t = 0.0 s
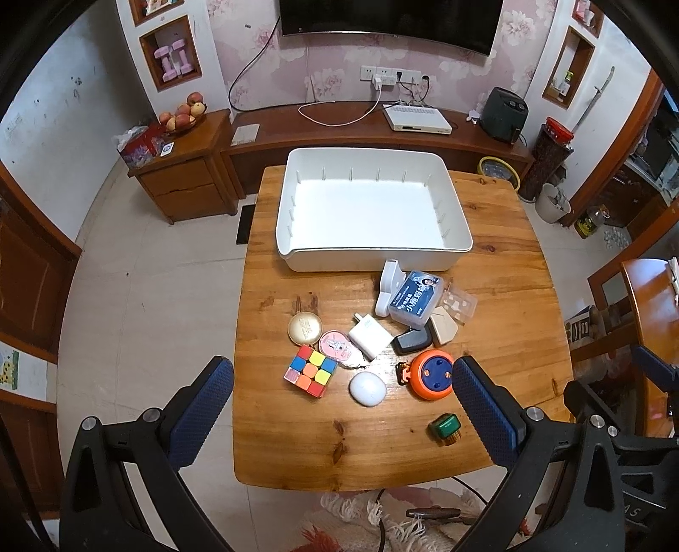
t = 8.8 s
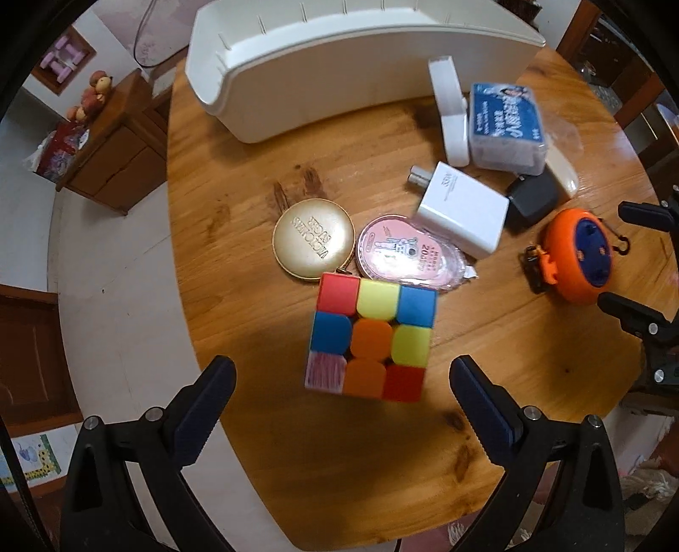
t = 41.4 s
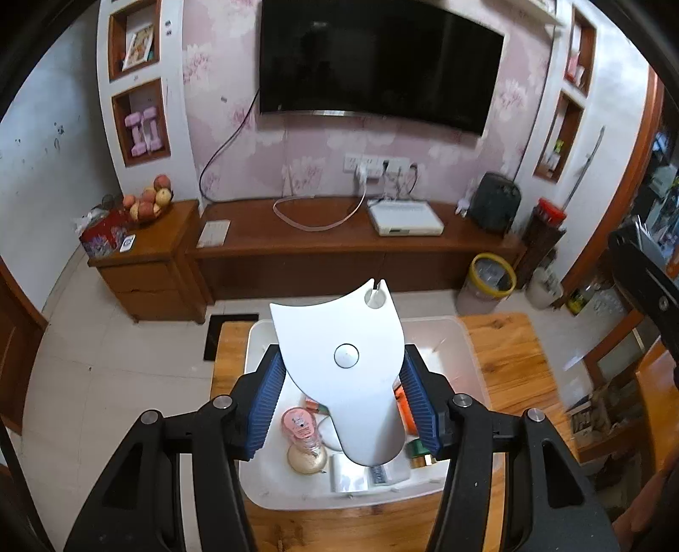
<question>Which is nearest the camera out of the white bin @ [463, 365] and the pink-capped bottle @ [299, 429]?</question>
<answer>pink-capped bottle</answer>
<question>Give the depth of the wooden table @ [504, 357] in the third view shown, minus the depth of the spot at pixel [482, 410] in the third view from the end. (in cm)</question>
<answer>34.4</answer>
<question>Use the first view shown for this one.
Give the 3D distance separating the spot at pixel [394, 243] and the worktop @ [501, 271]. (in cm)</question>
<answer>23.0</answer>
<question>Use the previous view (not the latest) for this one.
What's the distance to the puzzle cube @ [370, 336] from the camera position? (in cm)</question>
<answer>11.2</answer>
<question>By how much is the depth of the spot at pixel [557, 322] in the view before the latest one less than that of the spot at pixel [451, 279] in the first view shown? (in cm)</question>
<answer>29.2</answer>
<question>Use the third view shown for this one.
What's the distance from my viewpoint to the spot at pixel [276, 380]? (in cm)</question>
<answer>9.9</answer>
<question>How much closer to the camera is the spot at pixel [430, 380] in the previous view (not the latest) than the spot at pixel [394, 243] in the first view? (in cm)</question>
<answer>31.3</answer>
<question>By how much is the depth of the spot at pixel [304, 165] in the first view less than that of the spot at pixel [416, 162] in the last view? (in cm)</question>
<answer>70.1</answer>
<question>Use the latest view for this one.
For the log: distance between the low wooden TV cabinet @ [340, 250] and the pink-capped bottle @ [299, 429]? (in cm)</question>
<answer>82.6</answer>
